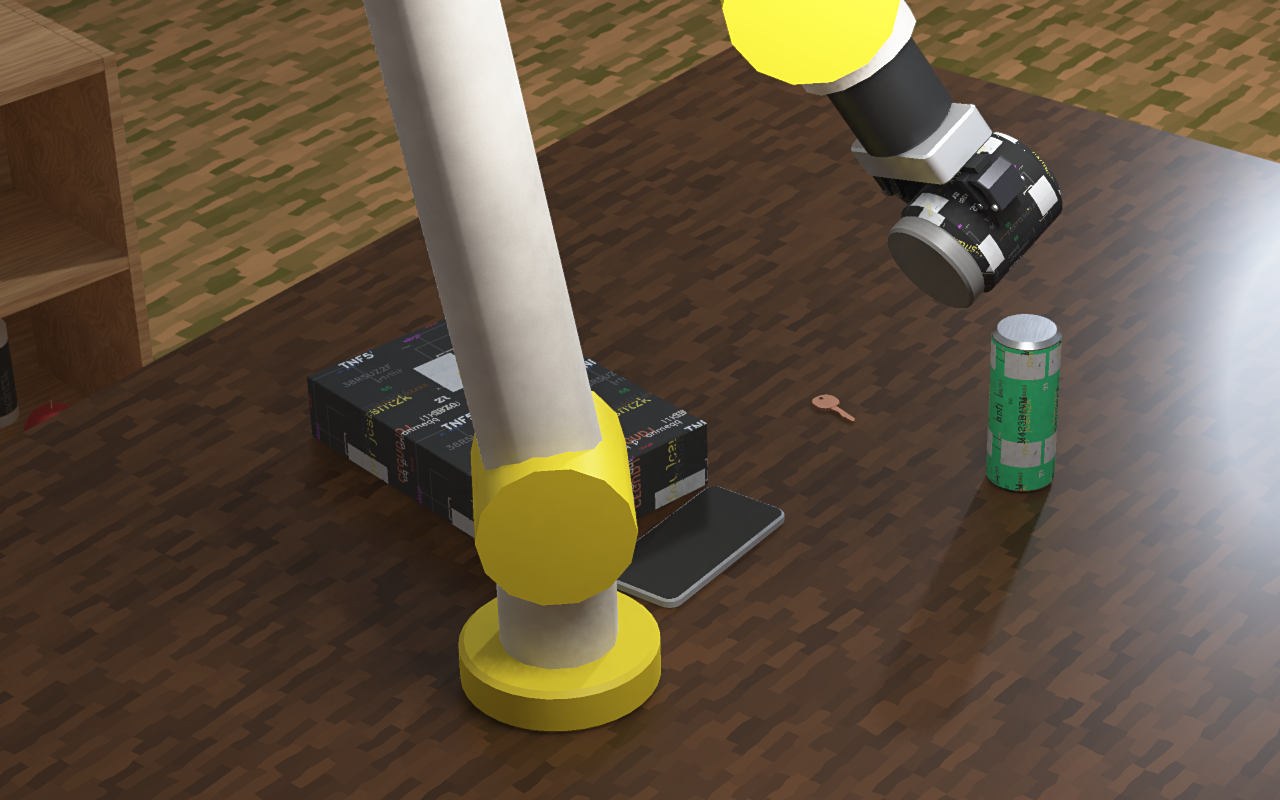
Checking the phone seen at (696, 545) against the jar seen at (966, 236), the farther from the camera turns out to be the phone.
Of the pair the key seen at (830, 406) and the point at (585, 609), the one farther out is the key seen at (830, 406).
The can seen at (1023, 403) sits 2.25m from the camera.
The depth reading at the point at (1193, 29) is 5.40m.
